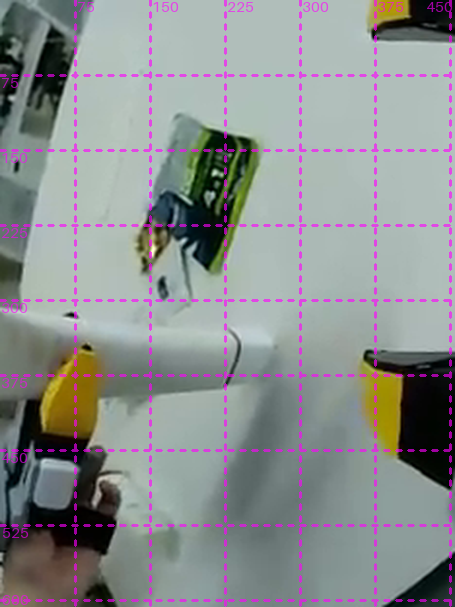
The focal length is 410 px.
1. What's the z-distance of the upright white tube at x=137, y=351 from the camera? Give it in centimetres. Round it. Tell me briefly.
Looks like 23 centimeters.
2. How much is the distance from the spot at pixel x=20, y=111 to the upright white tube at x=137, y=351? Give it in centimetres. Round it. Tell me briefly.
Around 248 centimeters, point to point.
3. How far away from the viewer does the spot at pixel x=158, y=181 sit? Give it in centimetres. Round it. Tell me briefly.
Around 43 centimeters.
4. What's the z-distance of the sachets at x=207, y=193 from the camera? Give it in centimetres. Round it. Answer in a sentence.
It's roughly 36 centimeters from the lens.
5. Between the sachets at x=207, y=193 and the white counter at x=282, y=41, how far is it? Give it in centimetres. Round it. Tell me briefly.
Best guess: 15 centimeters.
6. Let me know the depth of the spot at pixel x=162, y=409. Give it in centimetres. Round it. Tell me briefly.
Somewhere near 41 centimeters.
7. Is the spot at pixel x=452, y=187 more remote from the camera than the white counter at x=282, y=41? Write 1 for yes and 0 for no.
0
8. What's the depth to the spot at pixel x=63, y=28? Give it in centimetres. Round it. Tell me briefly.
140 centimeters from the camera.
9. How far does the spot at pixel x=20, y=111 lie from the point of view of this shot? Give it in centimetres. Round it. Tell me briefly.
206 centimeters from the camera.
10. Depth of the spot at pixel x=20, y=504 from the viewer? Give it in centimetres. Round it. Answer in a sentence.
Its depth is about 21 centimeters.
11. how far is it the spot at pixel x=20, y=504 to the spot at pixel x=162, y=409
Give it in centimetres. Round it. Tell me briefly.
roughly 21 centimeters
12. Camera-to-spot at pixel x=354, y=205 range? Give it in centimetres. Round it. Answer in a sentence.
It's roughly 24 centimeters from the lens.
